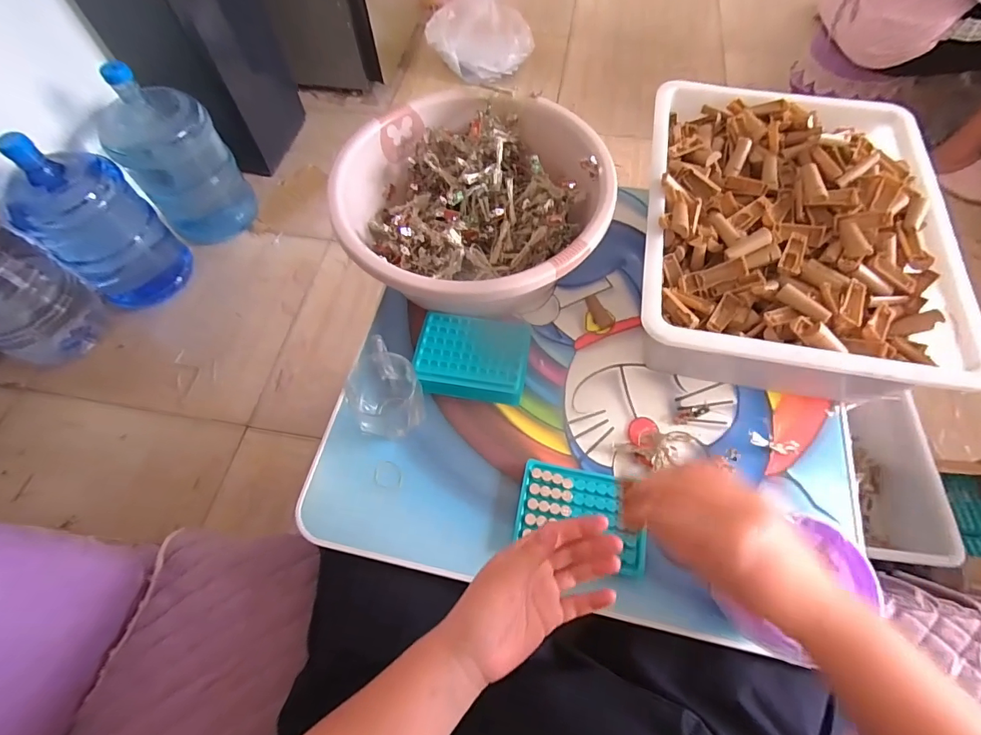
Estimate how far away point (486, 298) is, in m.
0.516
